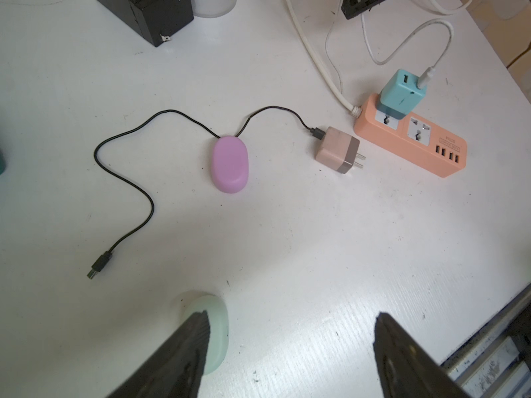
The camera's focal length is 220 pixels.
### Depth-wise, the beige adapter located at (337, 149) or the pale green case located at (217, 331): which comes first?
The pale green case.

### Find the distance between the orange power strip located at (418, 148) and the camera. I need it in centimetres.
29.6 centimetres.

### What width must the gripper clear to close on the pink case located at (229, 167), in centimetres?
3.9 centimetres.

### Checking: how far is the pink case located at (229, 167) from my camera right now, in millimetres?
236 millimetres.

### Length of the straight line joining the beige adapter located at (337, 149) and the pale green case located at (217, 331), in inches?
8.9 inches.

